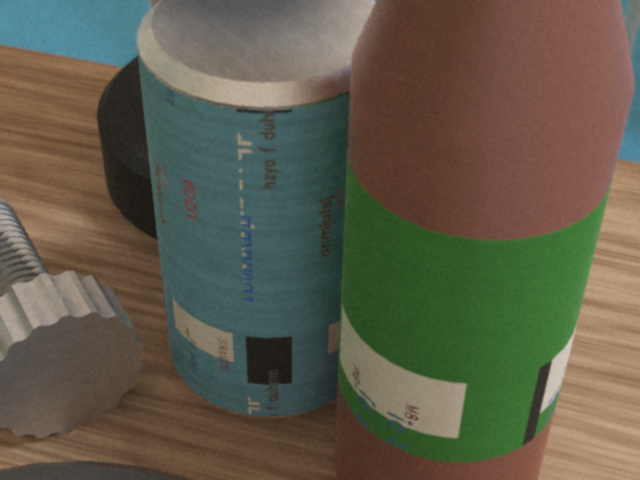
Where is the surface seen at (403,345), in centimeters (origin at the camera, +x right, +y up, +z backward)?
(1.9, -2.5, -25.5)

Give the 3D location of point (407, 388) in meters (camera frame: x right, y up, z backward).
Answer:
(0.021, -0.036, -0.263)

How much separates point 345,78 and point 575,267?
0.07m

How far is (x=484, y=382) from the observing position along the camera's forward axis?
0.26 m

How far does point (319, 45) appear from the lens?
0.27 meters

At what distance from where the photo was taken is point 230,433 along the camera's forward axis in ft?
1.09

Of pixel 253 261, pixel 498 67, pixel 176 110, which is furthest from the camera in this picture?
pixel 253 261

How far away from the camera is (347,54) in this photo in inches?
10.49

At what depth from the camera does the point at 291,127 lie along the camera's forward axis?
261 mm

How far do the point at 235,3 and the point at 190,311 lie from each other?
88 mm

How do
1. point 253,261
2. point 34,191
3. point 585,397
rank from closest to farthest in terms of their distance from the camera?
point 253,261 < point 585,397 < point 34,191

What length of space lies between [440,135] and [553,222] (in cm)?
3.3

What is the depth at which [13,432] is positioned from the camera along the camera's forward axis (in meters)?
0.32

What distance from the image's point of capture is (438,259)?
23.3 cm

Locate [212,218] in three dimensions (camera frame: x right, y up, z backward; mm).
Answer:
(-28, 6, -283)

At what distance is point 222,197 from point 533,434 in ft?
0.33

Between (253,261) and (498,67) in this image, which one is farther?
(253,261)

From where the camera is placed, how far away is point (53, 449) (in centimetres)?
32.7

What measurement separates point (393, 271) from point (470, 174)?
36mm

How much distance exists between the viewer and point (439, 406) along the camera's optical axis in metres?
0.26

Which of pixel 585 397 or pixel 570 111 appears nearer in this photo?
pixel 570 111

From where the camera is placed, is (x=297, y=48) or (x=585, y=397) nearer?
(x=297, y=48)

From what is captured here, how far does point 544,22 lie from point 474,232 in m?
0.05
